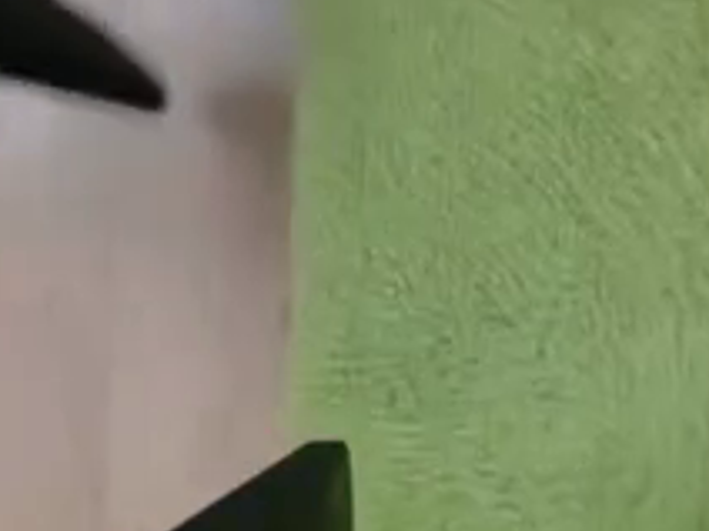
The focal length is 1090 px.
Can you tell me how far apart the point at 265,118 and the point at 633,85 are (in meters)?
0.101

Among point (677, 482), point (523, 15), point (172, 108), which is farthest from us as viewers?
point (172, 108)

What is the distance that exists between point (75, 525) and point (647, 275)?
16.2 centimetres

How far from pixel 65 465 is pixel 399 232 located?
13.3 cm

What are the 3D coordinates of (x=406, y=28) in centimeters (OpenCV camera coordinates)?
(0.9, -3.8, 17.7)

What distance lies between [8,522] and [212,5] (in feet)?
0.438

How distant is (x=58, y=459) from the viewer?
0.268 meters

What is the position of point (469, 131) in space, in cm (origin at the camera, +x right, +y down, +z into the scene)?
(1.8, -2.1, 16.8)

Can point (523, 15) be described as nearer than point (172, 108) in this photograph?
Yes

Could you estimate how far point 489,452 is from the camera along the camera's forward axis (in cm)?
15.2

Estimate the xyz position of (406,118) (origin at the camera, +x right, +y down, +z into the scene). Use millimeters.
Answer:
(9, -23, 173)

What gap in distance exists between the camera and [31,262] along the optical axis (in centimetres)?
28.8

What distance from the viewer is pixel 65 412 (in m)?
0.269

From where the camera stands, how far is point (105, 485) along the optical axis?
0.255 meters

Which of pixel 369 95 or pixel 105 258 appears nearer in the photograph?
pixel 369 95

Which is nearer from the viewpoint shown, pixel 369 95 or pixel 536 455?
pixel 536 455

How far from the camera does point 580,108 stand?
0.526ft

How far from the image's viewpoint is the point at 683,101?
6.04 inches

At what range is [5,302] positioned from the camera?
29.2 cm

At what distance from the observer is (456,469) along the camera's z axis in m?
0.154

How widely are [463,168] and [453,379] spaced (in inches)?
1.28

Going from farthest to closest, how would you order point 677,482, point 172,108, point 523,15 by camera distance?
point 172,108 > point 523,15 > point 677,482
